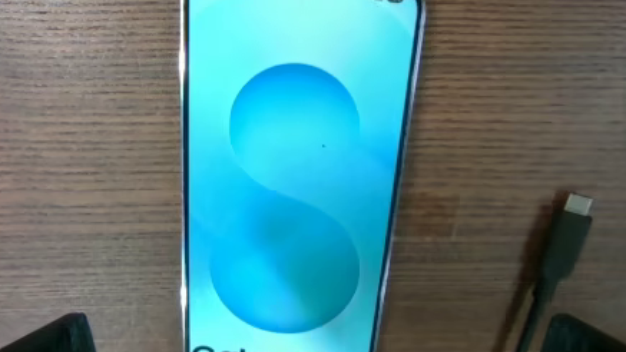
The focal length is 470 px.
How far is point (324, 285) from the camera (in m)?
0.16
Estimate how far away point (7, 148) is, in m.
0.15
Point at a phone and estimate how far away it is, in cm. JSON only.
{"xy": [301, 49], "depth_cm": 13.9}
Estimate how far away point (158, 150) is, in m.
0.16
